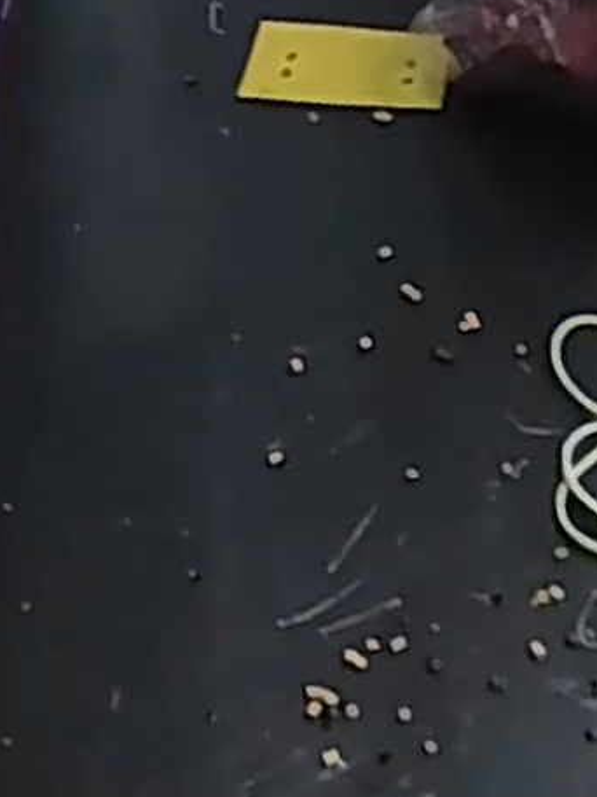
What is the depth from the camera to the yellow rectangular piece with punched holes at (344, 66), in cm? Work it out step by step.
Edge pixels: (246, 59), (452, 78)
Real size across the line of sight ≈ 7.0 cm
Apparent size = √((452 − 246)² + (78 − 59)²) = 207 px
Focal length ≈ 1350 px
Depth = focal length × real size ÷ apparent size = 1350 × 7.0 ÷ 207 = 45.7 cm
